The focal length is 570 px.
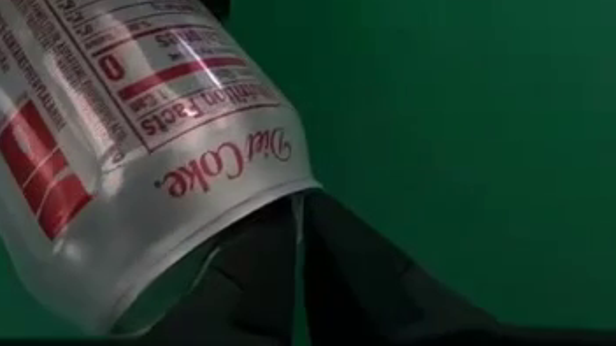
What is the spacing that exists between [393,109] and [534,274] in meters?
0.053

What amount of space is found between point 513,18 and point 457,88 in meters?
0.027

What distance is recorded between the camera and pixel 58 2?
9.7 centimetres

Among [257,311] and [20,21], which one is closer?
[257,311]

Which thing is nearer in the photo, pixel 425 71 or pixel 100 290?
pixel 100 290

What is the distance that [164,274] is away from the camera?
9.1cm

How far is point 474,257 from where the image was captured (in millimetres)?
148

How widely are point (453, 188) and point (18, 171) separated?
105 millimetres

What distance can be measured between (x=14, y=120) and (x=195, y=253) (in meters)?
0.041

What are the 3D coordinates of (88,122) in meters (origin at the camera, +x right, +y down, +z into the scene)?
(-0.037, -0.009, 0.093)

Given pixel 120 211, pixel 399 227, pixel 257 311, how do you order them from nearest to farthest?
pixel 257 311 < pixel 120 211 < pixel 399 227

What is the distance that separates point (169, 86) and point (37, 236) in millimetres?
34

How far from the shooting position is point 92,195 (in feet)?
0.301

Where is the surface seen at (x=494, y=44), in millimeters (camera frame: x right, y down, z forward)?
(51, -36, 165)

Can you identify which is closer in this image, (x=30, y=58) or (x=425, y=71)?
(x=30, y=58)

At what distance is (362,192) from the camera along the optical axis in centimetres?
15.5

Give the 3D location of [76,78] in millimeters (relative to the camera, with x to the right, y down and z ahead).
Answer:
(-41, -16, 95)

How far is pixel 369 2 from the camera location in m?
0.172

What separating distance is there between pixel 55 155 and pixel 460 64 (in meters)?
0.114

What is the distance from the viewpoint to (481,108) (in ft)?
0.525

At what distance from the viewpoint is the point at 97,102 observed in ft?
0.307

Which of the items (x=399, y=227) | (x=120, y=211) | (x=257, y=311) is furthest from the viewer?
(x=399, y=227)

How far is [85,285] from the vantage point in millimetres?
92
